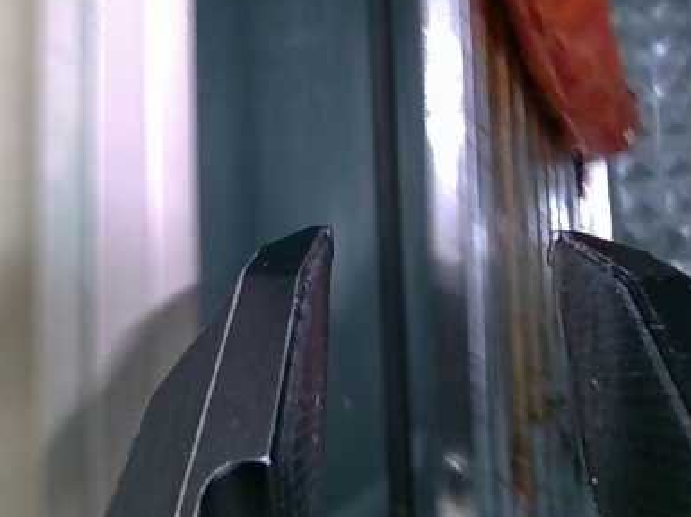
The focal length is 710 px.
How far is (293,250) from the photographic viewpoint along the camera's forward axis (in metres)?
0.096

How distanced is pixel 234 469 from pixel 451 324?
0.042 metres

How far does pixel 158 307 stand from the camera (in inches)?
4.11

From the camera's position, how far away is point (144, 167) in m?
0.104

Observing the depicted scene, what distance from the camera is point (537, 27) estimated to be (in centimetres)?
11.0

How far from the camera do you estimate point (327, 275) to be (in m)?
0.105

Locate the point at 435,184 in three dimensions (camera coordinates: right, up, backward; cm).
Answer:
(1.3, 1.1, -10.3)

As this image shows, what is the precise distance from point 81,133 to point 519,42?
7.2 cm

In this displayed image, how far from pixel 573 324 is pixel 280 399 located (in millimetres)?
50

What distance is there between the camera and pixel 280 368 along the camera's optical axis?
0.068 m

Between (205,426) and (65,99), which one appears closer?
(205,426)

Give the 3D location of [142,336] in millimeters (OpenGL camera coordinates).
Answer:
(-29, -11, -101)

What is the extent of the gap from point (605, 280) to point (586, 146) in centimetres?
7.2

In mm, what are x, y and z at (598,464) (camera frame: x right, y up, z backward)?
(30, -24, -87)

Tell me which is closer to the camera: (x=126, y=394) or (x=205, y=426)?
(x=205, y=426)

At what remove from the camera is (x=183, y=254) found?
0.364 ft

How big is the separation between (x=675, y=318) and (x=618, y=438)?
0.015 meters

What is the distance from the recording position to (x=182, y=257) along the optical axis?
0.362ft

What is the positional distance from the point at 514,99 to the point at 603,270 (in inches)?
1.85

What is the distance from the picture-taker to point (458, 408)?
0.091 metres
